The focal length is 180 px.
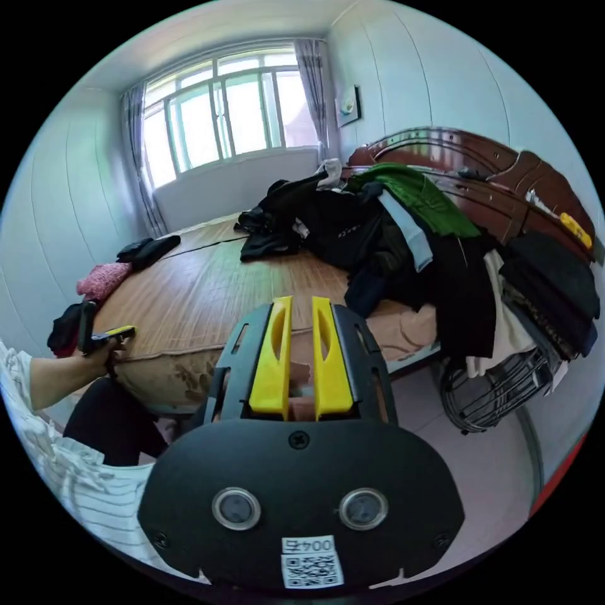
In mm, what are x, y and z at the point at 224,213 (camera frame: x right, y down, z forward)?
(-1189, -1382, 2220)

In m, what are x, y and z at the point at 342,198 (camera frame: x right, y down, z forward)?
(0.148, -0.430, 0.608)

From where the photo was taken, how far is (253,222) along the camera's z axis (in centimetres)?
96.9

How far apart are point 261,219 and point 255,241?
0.237 metres

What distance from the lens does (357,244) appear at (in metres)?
0.554

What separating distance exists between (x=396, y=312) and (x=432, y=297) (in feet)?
0.386

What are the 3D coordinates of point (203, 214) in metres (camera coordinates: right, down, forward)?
(-1.522, -1.398, 2.167)

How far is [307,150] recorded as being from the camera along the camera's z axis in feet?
6.381

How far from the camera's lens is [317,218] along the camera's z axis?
26.99 inches

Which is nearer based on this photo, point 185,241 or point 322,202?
point 322,202

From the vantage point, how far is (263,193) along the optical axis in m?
2.156

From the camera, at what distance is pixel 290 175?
6.943ft

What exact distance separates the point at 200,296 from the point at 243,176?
7.861 feet

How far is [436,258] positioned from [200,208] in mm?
2915

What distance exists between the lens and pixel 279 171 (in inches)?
81.10

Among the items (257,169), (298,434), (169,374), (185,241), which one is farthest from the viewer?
(257,169)

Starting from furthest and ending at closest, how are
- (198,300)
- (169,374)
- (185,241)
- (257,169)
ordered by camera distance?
1. (257,169)
2. (185,241)
3. (198,300)
4. (169,374)

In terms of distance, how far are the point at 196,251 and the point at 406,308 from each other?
1.111 m

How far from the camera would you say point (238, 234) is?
3.379ft

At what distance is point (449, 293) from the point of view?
337 mm

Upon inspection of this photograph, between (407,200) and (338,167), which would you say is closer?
(407,200)

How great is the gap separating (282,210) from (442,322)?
68.8 cm

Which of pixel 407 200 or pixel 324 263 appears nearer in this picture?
pixel 407 200
